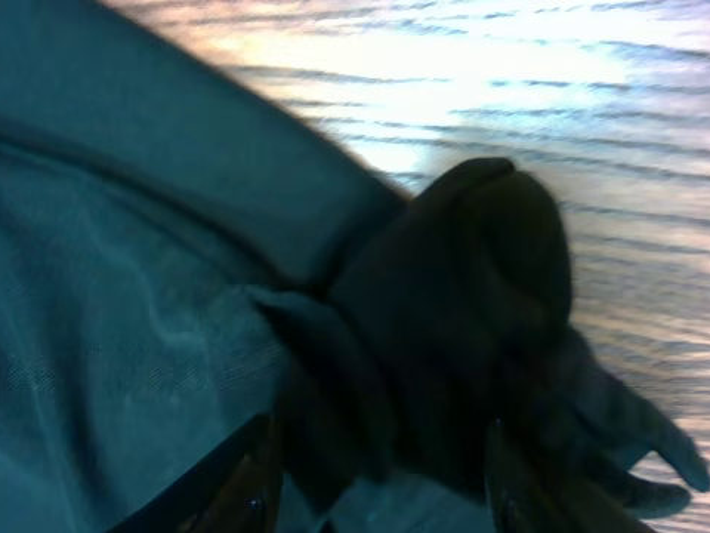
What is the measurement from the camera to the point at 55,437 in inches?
6.35

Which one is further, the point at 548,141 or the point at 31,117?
the point at 31,117

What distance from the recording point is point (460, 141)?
117mm

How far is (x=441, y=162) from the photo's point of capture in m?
0.119

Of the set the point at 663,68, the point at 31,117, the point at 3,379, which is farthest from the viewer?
the point at 3,379

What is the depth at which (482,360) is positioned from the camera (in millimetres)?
107

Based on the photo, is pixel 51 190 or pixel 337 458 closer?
pixel 337 458

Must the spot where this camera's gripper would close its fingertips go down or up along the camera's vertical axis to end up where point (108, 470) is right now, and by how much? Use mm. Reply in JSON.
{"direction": "down", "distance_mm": 31}

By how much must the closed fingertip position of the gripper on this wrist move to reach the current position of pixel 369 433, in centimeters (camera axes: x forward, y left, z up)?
(1.7, 0.2, -0.4)

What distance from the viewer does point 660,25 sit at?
10.2cm

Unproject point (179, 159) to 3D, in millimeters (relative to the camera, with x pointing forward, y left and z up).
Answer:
(131, 47, 29)

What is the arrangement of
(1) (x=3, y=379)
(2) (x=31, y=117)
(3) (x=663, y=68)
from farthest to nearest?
(1) (x=3, y=379)
(2) (x=31, y=117)
(3) (x=663, y=68)

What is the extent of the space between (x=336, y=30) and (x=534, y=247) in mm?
73

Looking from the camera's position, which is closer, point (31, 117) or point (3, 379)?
point (31, 117)

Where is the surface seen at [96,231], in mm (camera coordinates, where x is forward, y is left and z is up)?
(140, 73, 10)

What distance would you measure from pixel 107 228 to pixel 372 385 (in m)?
0.087

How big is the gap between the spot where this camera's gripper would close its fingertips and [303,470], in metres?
0.022

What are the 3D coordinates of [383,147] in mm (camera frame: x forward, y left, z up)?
(122, -8, 30)

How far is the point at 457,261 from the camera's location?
0.352 feet

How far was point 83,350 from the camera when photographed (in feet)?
0.499

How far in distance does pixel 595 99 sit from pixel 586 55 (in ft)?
0.034

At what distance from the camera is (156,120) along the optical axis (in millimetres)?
131

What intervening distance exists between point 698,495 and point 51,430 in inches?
7.58

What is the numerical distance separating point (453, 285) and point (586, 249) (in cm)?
3.6

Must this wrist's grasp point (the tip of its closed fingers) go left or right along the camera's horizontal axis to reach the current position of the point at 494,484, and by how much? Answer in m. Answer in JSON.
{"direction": "right", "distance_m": 0.020}

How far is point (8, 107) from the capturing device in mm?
139
